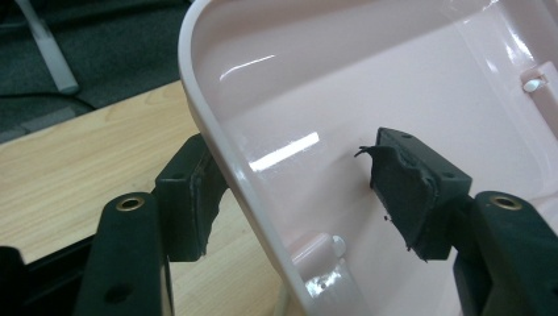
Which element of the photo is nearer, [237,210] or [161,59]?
[237,210]

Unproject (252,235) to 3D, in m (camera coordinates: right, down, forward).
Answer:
(-0.022, 0.062, 0.232)

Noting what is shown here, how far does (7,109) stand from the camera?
1.04 metres

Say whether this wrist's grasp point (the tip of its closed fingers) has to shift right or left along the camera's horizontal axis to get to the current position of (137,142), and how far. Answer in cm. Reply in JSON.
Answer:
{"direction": "left", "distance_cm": 13.8}

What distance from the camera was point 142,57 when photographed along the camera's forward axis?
1.30 m

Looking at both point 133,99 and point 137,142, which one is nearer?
point 137,142

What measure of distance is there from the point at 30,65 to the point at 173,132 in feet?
4.43

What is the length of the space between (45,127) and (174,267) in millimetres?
1141

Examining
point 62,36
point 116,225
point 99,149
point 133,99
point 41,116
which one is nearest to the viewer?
point 116,225

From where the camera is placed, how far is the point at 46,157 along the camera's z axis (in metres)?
0.24

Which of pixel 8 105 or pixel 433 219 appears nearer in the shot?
pixel 433 219

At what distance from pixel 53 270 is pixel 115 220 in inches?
0.65

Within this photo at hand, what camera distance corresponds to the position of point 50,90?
3.703ft

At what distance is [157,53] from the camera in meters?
1.33

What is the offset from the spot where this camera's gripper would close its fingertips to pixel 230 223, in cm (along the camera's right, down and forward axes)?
(-4.4, 5.8, 12.8)

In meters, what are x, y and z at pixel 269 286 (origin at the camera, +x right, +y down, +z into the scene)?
(-0.007, 0.095, 0.212)

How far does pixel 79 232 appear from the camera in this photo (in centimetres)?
21.4

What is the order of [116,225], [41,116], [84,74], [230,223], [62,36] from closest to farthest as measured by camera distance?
[116,225], [230,223], [41,116], [84,74], [62,36]

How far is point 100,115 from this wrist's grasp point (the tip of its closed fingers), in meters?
0.25

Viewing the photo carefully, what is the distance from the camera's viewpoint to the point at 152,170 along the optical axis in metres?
0.25

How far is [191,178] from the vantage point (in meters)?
0.07

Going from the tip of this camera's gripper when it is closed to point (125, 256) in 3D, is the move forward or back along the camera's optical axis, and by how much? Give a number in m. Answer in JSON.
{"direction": "back", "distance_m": 0.052}

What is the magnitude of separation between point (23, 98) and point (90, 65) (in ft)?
0.91

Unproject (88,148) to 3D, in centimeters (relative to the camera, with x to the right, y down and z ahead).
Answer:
(-17.2, -0.9, 25.6)

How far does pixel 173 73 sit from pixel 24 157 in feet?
3.71

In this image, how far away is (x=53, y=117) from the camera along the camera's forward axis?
3.464ft

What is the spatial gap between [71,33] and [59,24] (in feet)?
0.31
